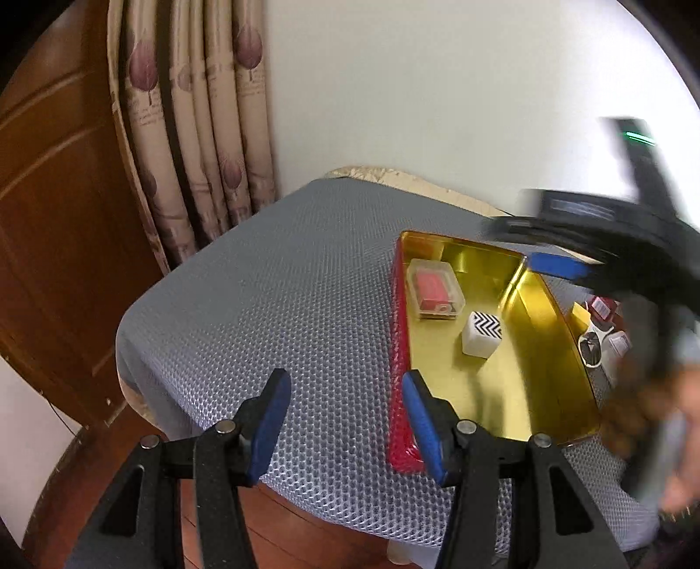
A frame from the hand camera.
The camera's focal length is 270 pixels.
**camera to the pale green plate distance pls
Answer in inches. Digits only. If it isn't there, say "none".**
none

